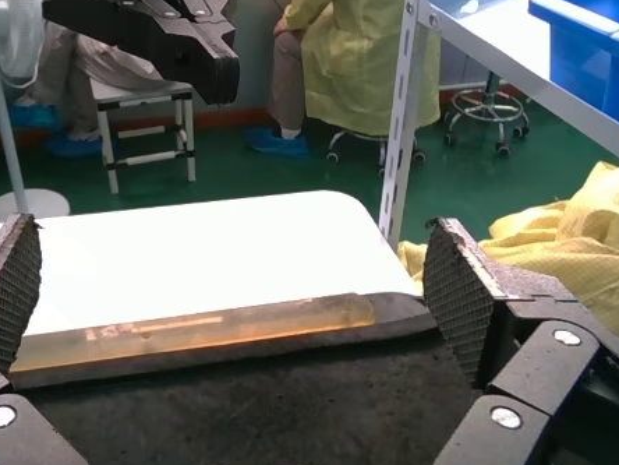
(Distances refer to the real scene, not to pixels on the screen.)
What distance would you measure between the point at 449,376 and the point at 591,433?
0.48 m

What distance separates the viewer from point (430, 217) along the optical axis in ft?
7.45

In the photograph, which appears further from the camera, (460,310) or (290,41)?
(290,41)

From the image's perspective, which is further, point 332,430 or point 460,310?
point 332,430

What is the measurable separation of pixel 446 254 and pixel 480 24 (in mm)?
492

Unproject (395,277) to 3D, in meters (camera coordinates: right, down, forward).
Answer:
(0.091, 0.048, 0.704)

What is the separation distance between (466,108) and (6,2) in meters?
1.94

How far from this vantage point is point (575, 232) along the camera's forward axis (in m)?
0.76

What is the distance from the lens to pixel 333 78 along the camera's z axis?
7.105 feet

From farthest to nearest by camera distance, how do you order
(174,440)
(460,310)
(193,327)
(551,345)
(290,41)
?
(290,41) > (193,327) > (174,440) > (460,310) > (551,345)

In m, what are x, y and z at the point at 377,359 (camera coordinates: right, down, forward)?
(0.058, 0.115, 0.579)

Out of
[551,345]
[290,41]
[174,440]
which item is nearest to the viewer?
[551,345]

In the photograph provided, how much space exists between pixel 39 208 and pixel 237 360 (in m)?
1.76

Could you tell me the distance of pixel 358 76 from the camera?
6.979 ft

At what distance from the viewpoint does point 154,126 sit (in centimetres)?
238.0

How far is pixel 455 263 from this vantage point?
141 mm

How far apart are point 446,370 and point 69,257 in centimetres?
42.0

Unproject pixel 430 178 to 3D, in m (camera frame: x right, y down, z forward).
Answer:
(0.456, -0.215, 2.483)

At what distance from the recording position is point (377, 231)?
2.557 ft

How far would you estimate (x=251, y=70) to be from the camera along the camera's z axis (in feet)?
8.62

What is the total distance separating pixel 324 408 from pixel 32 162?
7.259ft

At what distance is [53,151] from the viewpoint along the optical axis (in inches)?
93.54

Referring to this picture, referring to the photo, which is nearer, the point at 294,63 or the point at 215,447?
the point at 215,447
